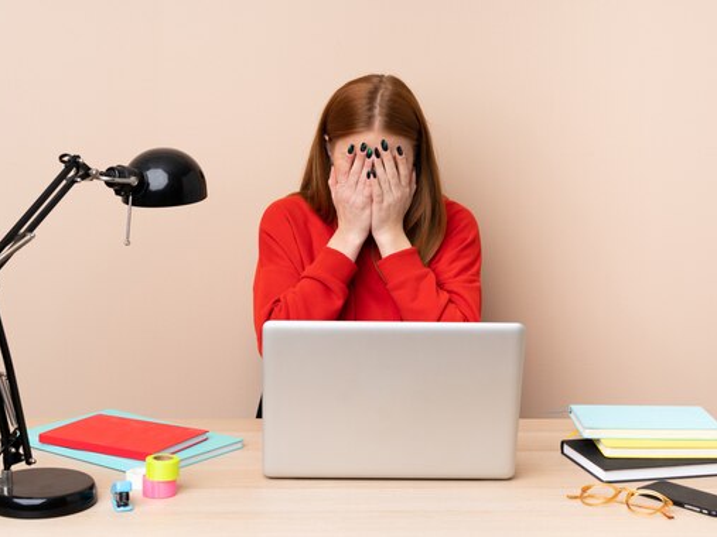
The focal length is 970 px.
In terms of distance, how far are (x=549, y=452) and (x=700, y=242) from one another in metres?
1.08

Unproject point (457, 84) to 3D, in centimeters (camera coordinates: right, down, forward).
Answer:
(24, -45, 233)

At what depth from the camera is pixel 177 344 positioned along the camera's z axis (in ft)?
7.78

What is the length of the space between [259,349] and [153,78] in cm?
70

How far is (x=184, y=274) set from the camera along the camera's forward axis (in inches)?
92.2

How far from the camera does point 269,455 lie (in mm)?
1343

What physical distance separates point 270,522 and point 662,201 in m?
1.53

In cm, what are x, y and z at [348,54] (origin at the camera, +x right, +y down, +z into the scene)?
(-2, -51, 230)

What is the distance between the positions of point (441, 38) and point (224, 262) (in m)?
0.75

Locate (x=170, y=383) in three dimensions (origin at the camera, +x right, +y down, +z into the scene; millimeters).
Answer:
(-463, 284, 2384)

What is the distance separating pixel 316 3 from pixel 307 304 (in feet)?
2.59

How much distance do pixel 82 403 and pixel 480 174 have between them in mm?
1125

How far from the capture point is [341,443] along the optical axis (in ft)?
4.37

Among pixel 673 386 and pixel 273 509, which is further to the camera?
pixel 673 386

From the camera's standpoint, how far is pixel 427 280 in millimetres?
1956

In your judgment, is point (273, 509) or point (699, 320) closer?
point (273, 509)

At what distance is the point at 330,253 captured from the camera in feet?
6.52

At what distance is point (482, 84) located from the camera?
7.66 ft

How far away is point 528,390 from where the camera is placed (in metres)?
2.44

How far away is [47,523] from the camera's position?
1.19 meters

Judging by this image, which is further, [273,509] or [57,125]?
[57,125]
